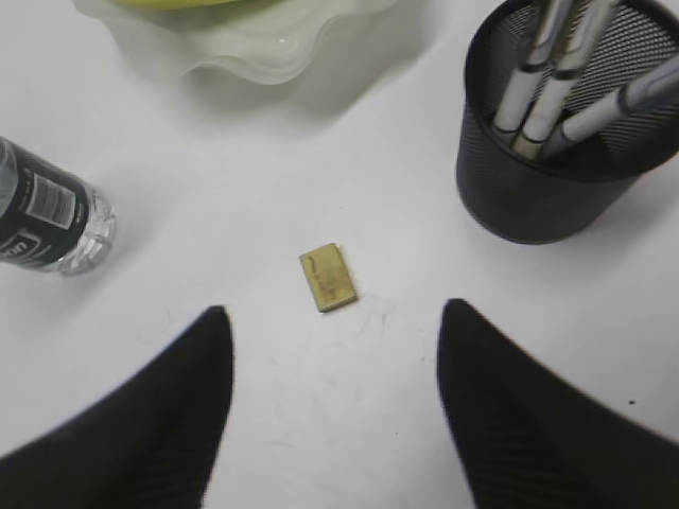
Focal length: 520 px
(1) Please identify which of the point at x=584, y=348 and the point at x=149, y=85 is nearest the camera. Use a full sentence.
Solution: The nearer to the camera, of the point at x=584, y=348 and the point at x=149, y=85, is the point at x=584, y=348.
(2) Where along the depth axis is the point at x=167, y=129, counting from the camera? Measure in millimeters. Use a full sentence.
Solution: The camera sees the point at x=167, y=129 at a depth of 308 millimetres.
(3) Give me the direct distance from the point at x=167, y=129 to the point at x=231, y=462. Measure in millimeters. Use a full sentence.
Solution: The Euclidean distance from the point at x=167, y=129 to the point at x=231, y=462 measures 187 millimetres.
(4) Straight-line distance, the point at x=584, y=348 to the point at x=149, y=85? Measure in millimeters. Use a full sentence.
Solution: The segment joining the point at x=584, y=348 and the point at x=149, y=85 has a length of 280 millimetres.
